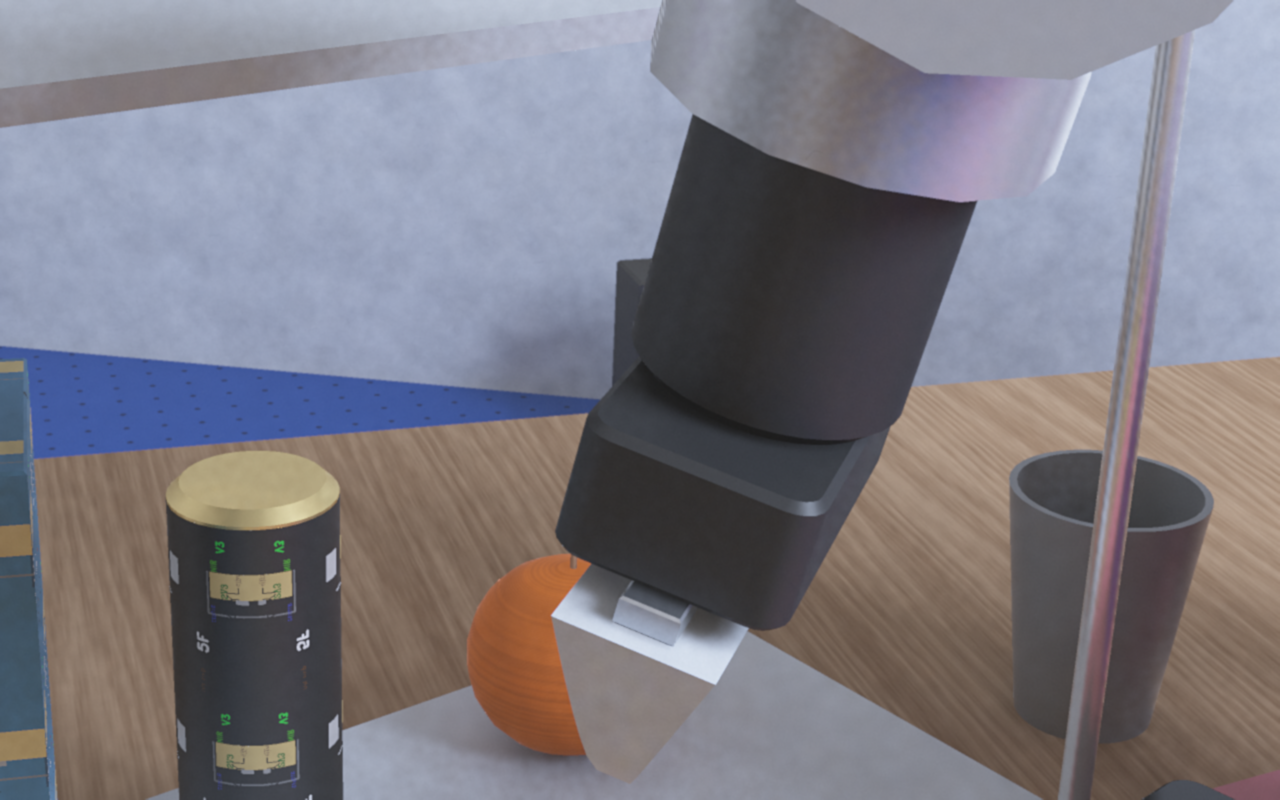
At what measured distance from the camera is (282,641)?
0.657 metres

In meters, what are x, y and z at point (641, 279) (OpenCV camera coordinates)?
(0.002, -0.154, 2.738)

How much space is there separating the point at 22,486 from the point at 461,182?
103.43 inches

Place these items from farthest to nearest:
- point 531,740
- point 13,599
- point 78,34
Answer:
point 531,740 → point 13,599 → point 78,34

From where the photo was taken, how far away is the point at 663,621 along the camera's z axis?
1.249 ft

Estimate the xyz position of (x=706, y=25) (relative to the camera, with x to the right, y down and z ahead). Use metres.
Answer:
(0.011, -0.062, 0.354)

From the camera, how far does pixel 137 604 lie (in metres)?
0.889

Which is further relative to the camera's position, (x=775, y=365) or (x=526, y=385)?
(x=526, y=385)

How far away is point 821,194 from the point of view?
36.2 cm

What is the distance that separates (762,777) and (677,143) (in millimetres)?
2309

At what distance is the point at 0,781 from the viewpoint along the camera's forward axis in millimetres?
509

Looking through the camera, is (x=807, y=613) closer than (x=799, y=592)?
No

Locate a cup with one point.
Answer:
(1062,576)

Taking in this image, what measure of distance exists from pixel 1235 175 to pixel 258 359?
4.734 ft

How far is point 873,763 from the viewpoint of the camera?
0.778 m

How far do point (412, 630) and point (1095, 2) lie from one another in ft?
1.985

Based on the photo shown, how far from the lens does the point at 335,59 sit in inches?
18.13

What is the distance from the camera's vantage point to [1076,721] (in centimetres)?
73.2
